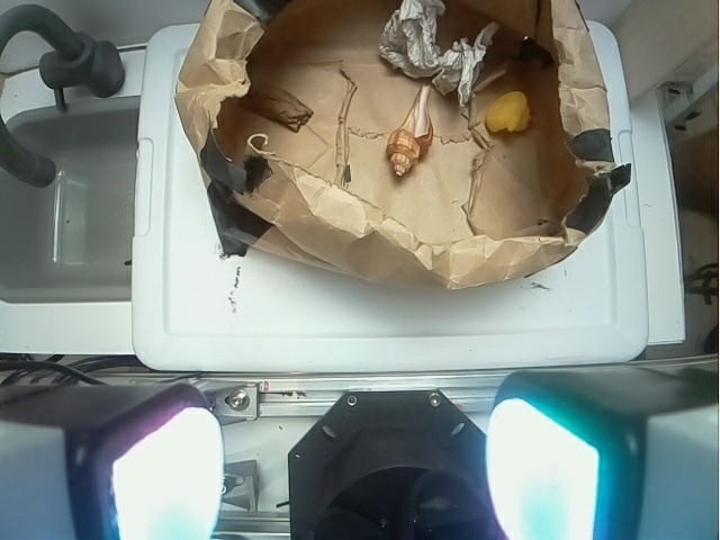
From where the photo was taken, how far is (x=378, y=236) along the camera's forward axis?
17.9 centimetres

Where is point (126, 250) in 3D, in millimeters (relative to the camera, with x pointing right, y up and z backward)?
(-193, 23, -325)

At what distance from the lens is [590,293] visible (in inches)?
11.39

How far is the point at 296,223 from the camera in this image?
0.193 metres

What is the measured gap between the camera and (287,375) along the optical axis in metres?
0.295

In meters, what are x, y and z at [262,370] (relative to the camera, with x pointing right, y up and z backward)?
(-0.063, -0.075, -0.293)

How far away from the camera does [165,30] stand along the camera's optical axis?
32.0cm

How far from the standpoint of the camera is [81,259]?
335mm

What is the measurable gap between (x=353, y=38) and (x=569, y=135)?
0.650ft

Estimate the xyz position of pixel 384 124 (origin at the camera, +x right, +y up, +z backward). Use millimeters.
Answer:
(35, 125, -303)

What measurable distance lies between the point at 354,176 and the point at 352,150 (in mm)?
22

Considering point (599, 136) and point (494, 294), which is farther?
point (494, 294)

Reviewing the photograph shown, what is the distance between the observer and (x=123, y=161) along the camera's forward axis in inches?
13.07

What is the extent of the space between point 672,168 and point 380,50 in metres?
0.270

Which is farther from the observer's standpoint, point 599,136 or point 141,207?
point 141,207

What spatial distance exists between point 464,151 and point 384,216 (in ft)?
0.529

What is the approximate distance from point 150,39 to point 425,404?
1.291ft

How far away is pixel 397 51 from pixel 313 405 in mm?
293

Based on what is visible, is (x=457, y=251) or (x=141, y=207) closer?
(x=457, y=251)

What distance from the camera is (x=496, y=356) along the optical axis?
28.7 centimetres

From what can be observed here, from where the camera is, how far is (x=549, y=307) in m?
0.289
